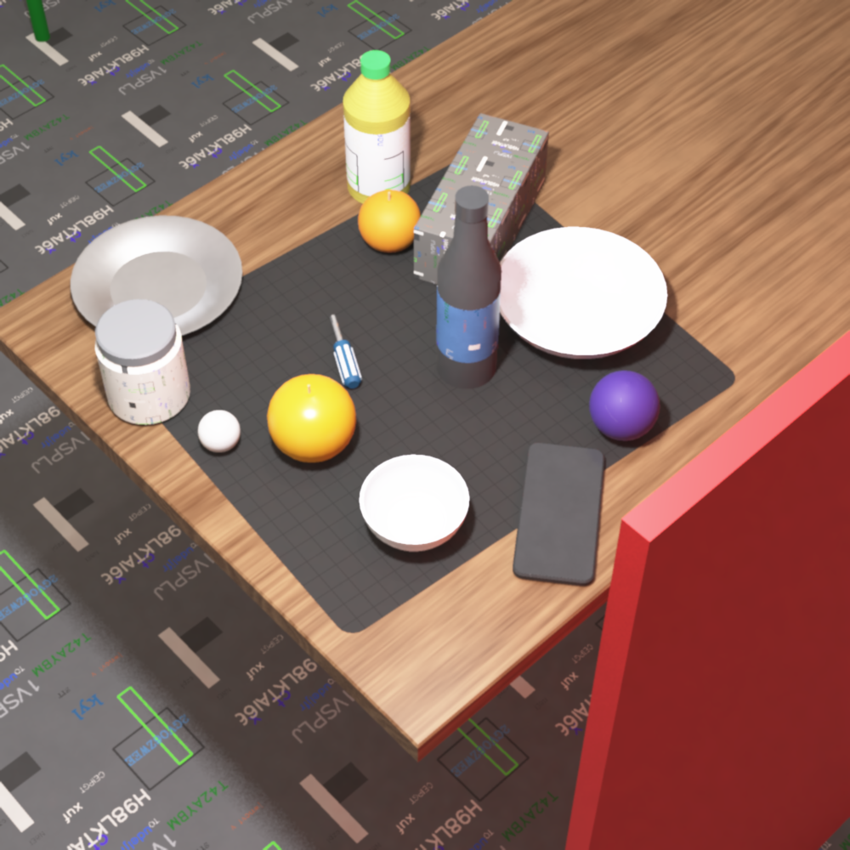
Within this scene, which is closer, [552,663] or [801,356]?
[801,356]

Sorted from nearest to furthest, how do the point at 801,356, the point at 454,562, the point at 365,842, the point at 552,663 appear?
the point at 454,562 → the point at 801,356 → the point at 365,842 → the point at 552,663

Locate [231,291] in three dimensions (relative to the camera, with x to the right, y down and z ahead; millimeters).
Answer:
(-198, -136, 1642)

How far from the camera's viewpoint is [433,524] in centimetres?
148.1

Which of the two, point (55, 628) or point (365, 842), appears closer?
point (365, 842)

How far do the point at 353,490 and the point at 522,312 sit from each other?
0.272m

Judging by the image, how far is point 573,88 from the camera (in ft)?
6.117

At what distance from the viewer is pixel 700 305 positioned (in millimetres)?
1655

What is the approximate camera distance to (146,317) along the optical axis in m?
1.508

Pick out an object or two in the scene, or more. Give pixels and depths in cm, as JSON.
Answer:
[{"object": "plate", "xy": [159, 269], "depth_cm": 168.0}, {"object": "ball", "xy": [624, 405], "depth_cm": 149.7}]

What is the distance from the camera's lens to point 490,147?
5.558ft

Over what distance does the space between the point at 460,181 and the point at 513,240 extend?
0.094 meters

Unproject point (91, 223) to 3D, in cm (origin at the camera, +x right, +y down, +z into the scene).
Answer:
(-55.6, -33.7, 268.0)

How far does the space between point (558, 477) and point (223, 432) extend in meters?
0.317

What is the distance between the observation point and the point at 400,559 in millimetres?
1462

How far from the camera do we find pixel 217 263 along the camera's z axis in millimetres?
1677

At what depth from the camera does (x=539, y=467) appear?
1516mm

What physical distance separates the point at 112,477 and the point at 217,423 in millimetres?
890
